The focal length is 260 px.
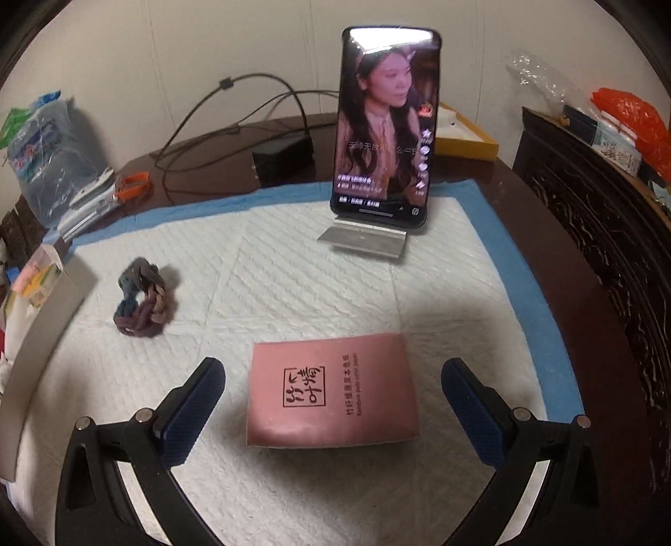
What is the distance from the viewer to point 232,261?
0.626 ft

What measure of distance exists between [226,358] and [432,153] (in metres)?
0.189

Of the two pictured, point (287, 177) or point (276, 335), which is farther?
point (287, 177)

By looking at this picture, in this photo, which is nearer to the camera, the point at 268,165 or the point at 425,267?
the point at 425,267

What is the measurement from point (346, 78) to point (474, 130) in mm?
303

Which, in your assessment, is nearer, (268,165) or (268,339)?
(268,339)

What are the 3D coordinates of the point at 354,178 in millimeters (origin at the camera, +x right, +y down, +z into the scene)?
(16, -78, 180)

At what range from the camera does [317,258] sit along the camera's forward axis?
0.185 meters

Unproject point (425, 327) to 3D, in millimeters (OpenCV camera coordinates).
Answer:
(55, 25, 144)

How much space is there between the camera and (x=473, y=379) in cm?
8.5

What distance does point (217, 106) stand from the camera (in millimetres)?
474

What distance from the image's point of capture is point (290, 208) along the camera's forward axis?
230 mm

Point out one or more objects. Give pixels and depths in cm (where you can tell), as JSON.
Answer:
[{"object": "white quilted mat", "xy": [294, 273], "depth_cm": 17.8}, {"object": "pink tissue pack", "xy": [334, 389], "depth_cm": 9.9}, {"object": "carved cabinet", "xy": [596, 210]}, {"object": "stand", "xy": [365, 239], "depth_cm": 17.5}]

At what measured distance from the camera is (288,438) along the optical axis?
0.290ft

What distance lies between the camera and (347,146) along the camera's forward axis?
0.171 metres

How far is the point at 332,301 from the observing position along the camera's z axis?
0.161 m

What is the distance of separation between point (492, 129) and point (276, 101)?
54.2 centimetres

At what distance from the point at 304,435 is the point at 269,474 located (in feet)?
0.125
